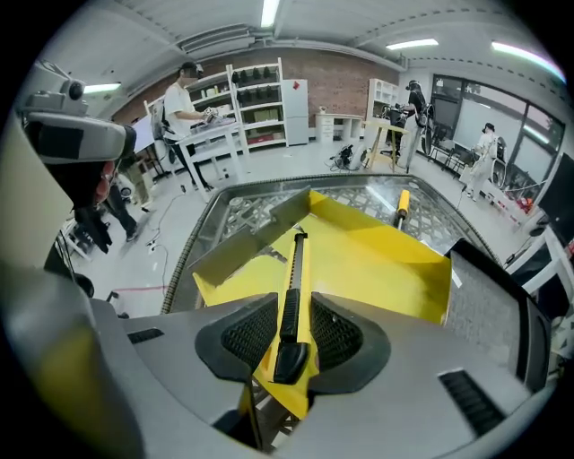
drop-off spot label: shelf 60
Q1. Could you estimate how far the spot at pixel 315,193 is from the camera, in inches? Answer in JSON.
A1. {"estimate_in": 7.9}

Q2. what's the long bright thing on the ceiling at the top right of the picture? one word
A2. light

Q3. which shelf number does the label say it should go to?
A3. shelf 60

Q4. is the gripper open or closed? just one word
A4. open

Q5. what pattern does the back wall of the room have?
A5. it has a reddish-brown brick pattern.

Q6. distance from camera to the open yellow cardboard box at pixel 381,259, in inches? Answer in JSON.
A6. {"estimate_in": 6.4}

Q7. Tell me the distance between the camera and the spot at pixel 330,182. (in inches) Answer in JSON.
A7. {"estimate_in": 13.1}

